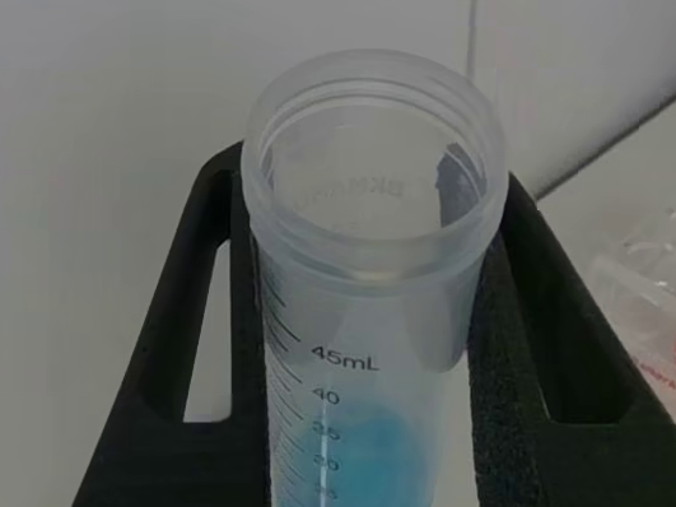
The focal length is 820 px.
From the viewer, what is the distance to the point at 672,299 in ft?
1.44

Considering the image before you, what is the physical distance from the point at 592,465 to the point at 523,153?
19.87 inches

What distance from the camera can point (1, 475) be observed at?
37.5 centimetres

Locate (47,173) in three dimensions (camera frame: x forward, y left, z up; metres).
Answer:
(0.314, 0.114, 0.031)

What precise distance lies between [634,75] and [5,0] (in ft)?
1.61

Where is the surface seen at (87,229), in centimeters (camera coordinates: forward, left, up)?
(34.1, 10.6, 1.0)

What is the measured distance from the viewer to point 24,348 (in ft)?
1.14

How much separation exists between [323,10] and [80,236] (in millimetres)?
151

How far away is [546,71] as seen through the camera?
53.2 centimetres

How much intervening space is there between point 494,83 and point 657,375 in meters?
0.19

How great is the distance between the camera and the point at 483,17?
1.507ft

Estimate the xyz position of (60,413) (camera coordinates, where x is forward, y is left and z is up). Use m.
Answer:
(0.383, 0.130, -0.074)

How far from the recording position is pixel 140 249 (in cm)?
36.7

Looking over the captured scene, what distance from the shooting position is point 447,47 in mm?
451

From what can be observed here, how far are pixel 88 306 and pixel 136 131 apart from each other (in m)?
0.08

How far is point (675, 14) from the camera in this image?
62.2 cm

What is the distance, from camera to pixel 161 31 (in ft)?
1.05
